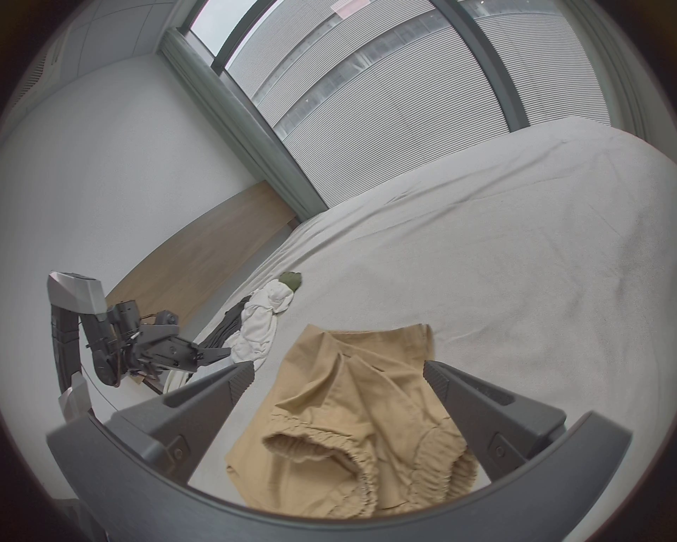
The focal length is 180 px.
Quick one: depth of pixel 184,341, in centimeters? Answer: 23.1 centimeters
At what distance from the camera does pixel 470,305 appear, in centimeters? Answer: 17.9 centimeters
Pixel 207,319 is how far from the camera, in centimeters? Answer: 83.3 centimeters
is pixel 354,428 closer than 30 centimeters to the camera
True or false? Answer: true
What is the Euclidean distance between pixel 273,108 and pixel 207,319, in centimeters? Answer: 147.1 centimeters
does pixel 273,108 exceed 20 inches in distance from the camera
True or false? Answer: true
